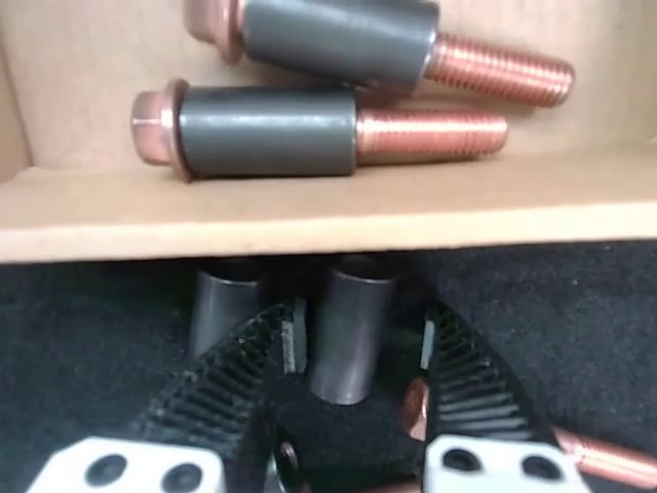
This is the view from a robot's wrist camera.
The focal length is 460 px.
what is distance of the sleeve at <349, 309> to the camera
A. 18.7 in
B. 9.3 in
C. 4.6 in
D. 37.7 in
C
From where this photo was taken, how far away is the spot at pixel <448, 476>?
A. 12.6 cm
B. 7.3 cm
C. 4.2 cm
B
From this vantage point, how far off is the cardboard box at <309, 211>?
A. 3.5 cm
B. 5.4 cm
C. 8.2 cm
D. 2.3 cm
C
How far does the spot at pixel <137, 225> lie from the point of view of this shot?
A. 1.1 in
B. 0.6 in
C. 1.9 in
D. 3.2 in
D
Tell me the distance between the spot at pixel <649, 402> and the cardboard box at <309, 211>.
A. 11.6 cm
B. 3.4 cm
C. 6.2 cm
A
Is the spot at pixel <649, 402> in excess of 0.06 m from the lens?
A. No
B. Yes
B
